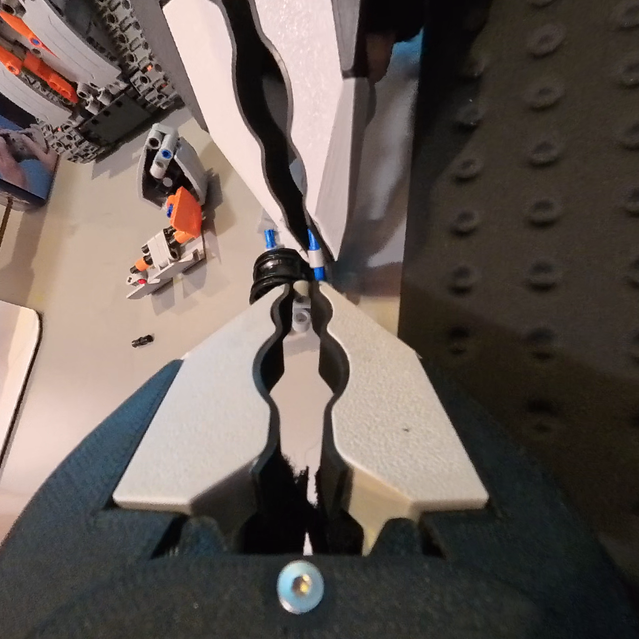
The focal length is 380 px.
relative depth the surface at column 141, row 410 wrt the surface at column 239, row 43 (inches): -1.8
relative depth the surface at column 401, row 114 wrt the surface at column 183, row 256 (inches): -2.3
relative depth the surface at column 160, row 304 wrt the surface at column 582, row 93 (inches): 4.8
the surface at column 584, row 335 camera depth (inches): 4.5
